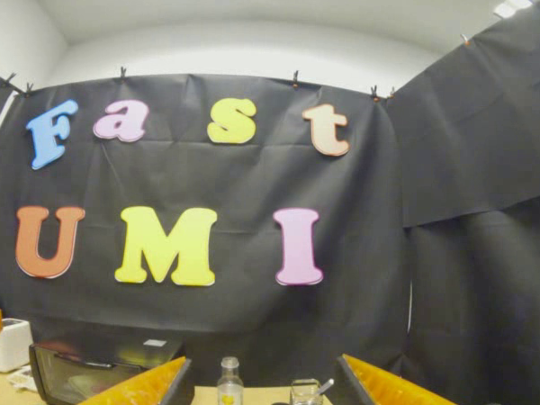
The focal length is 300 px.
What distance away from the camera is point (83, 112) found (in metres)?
1.068

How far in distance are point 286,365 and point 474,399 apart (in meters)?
0.669

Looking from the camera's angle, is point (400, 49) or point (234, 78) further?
point (400, 49)

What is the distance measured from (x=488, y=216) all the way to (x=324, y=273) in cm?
60.6

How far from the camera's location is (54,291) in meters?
0.796

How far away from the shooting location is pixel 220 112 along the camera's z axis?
116.7 cm

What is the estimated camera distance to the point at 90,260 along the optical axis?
0.878m

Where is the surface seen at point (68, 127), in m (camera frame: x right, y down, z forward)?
(-0.881, -0.429, 1.029)

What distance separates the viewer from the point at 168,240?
96.6 cm

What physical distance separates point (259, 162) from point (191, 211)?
33.6 centimetres

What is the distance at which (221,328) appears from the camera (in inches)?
34.81

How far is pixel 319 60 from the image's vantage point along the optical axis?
1.407 metres

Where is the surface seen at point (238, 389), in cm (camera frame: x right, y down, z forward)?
(-7.0, 48.5, 53.3)

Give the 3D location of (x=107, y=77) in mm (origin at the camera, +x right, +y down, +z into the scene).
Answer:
(-794, -761, 1171)

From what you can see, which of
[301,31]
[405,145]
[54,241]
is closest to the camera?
[54,241]

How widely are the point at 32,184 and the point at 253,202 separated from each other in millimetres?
943

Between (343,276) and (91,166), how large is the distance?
108.2 cm

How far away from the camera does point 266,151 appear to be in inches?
44.54

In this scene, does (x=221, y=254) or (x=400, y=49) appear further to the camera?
(x=400, y=49)

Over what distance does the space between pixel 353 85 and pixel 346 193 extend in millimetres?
725

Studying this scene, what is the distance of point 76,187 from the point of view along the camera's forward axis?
3.112 feet

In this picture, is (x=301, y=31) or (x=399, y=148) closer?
(x=399, y=148)

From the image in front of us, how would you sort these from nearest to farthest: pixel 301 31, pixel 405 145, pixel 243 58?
pixel 405 145 → pixel 243 58 → pixel 301 31
